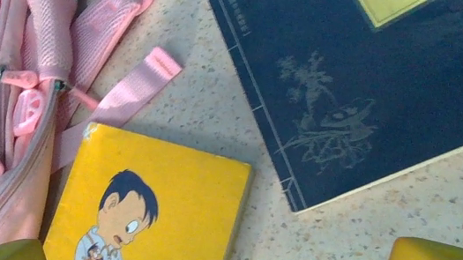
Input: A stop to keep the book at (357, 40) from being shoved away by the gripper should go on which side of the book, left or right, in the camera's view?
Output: right
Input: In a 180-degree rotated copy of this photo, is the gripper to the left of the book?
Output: no
